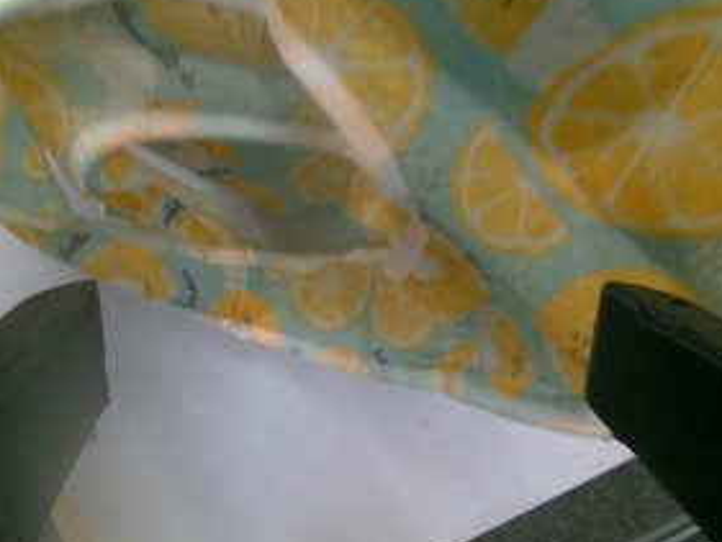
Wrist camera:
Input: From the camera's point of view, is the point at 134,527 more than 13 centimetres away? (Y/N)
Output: Y
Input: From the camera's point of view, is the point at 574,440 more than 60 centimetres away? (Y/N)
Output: N
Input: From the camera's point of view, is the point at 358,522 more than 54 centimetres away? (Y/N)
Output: N
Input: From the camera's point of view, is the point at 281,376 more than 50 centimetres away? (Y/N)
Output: N
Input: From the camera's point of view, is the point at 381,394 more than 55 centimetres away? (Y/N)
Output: N
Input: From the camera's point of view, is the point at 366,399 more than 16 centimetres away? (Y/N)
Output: Y
